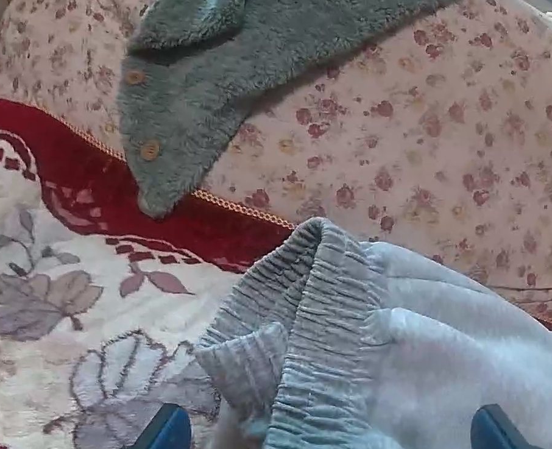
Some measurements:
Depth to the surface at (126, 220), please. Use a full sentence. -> In camera coordinates, the surface at (126, 220) has a depth of 0.48 m.
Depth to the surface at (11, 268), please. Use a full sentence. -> In camera coordinates, the surface at (11, 268) has a depth of 0.34 m.
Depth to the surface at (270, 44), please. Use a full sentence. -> In camera coordinates, the surface at (270, 44) has a depth of 0.47 m.
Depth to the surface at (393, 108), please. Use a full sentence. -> In camera coordinates, the surface at (393, 108) has a depth of 0.51 m.
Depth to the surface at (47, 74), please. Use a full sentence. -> In camera coordinates, the surface at (47, 74) has a depth of 0.53 m.
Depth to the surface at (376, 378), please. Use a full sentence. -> In camera coordinates, the surface at (376, 378) has a depth of 0.16 m.
